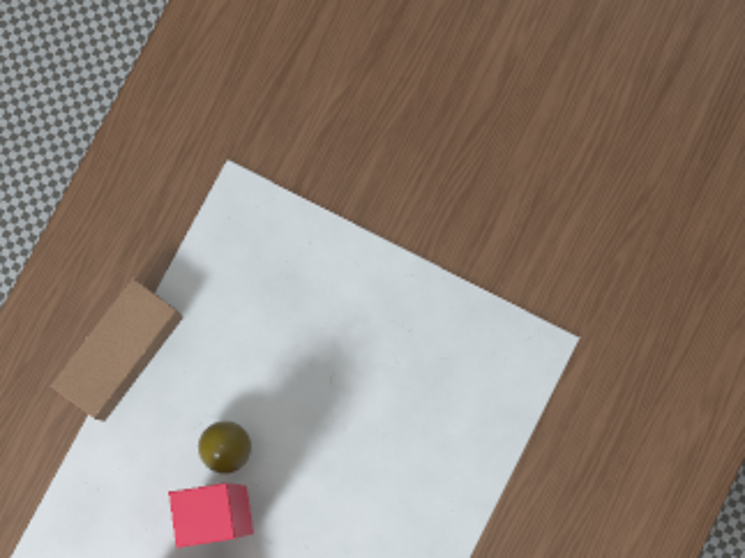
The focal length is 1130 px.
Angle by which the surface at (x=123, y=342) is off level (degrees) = 0 deg
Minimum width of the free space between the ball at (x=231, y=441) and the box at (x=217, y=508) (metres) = 0.01 m
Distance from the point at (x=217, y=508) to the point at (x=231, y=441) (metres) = 0.10 m
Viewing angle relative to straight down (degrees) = 11 deg
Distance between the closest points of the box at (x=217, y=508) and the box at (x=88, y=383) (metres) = 0.09 m
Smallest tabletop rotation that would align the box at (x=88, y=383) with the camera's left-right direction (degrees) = 54 deg
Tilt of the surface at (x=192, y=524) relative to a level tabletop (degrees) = 0 deg
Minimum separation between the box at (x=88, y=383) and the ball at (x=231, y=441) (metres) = 0.07 m
